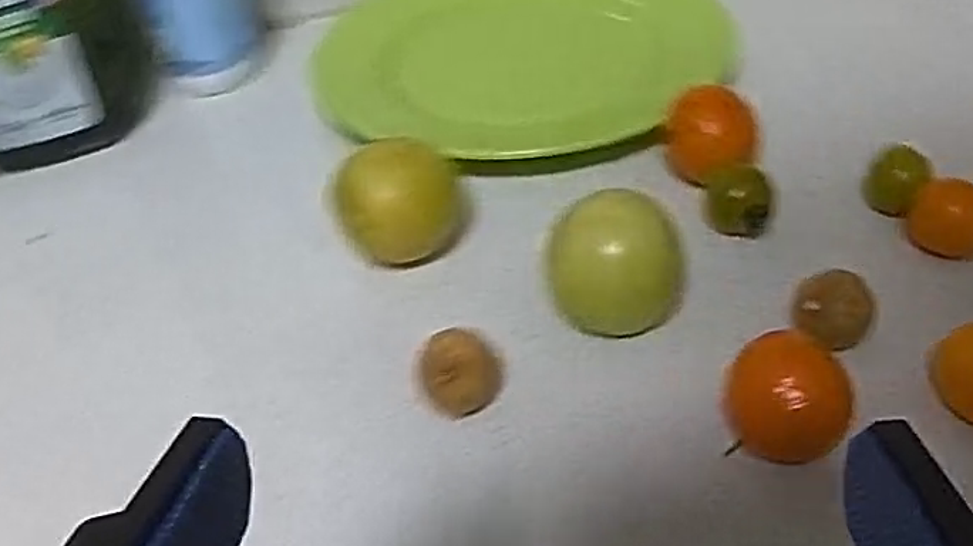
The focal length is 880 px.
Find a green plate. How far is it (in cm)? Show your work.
Position in the image: (512, 54)
Edges: (311, 69), (734, 45)
Size in pixels = sqrt((734 - 311)^2 + (69 - 45)^2) = 424 px
Physical size: about 21.8 cm
Depth = focal length * physical size / size in pixels = 880 * 21.8 / 424 = 45.2 cm
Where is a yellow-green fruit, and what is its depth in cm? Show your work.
Position in the image: (394, 195)
Edges: (370, 144), (428, 258)
Size in pixels = sqrt((428 - 370)^2 + (258 - 144)^2) = 128 px
Physical size: about 4.8 cm
Depth = focal length * physical size / size in pixels = 880 * 4.8 / 128 = 33.0 cm
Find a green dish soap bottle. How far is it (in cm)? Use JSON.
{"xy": [23, 2], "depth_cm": 37.0}
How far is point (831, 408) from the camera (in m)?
0.238
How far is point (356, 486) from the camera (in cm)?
25.9
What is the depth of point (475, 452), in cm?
26.9
